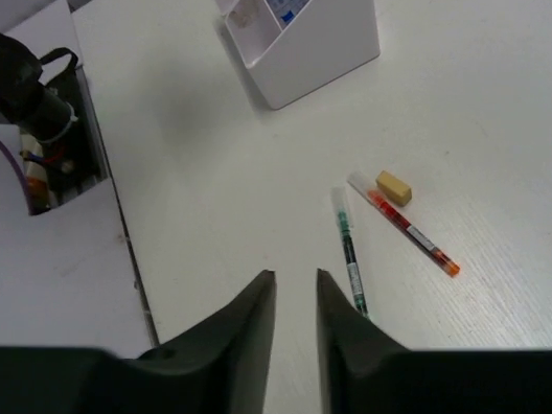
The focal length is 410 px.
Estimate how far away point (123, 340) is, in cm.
42.0
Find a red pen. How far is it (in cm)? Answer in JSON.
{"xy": [369, 191], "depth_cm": 40.2}
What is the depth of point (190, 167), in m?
0.48
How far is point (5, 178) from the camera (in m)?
0.57
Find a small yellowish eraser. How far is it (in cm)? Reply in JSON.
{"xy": [392, 186], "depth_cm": 37.9}
